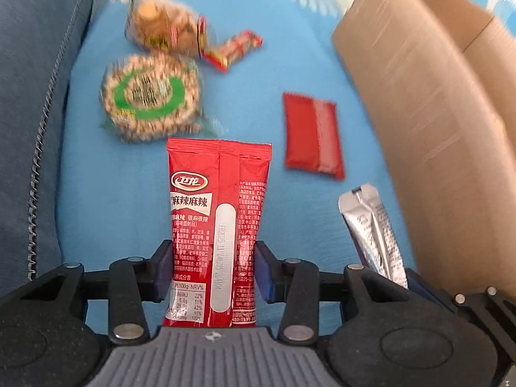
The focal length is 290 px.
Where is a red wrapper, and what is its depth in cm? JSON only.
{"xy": [218, 180], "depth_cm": 15.5}
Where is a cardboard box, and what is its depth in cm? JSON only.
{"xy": [438, 74], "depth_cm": 16.1}
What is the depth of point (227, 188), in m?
0.15
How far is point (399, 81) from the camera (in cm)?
21.0
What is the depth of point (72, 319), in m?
0.06
